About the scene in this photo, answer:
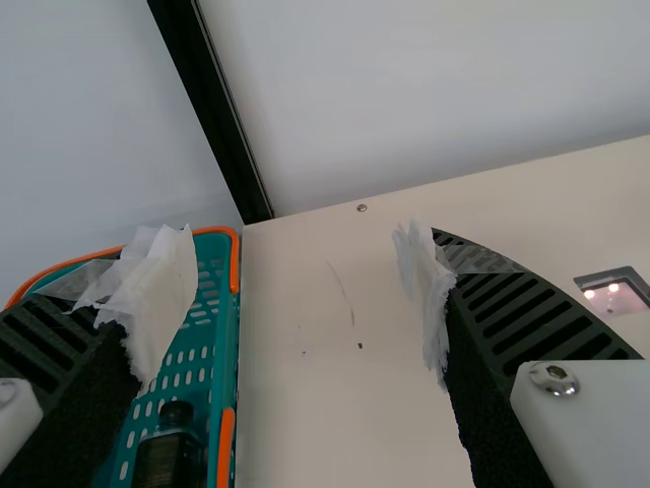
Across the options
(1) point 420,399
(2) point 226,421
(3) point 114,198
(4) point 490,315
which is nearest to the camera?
(4) point 490,315

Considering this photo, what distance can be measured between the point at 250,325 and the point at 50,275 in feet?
0.897

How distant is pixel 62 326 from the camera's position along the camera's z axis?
8.8 cm

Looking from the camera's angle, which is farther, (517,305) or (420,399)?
(420,399)

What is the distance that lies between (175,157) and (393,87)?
309 mm

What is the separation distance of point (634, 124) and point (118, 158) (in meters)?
0.752

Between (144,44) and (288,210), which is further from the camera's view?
(288,210)

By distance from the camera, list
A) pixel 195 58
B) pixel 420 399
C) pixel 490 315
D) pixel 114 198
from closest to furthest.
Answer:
pixel 490 315, pixel 420 399, pixel 195 58, pixel 114 198

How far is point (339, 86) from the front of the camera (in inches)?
19.88

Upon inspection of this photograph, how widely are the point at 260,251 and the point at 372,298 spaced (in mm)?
170

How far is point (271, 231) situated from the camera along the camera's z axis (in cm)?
55.4

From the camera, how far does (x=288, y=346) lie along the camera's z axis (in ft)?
1.395

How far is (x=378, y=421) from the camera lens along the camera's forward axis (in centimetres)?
35.6

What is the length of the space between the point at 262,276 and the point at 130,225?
26.2 centimetres

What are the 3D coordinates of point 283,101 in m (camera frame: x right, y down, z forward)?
(-0.054, -0.175, 0.510)

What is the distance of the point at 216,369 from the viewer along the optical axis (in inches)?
13.42

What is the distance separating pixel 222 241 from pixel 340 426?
25.7 cm

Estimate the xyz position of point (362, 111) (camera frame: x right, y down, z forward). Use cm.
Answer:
(4.9, -16.8, 53.0)

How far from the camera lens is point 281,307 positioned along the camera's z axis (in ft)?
1.515

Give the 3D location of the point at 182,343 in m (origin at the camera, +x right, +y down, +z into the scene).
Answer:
(-0.170, 0.126, 0.469)

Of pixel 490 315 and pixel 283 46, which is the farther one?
pixel 283 46

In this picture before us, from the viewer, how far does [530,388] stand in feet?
0.203

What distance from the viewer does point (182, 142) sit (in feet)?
1.743
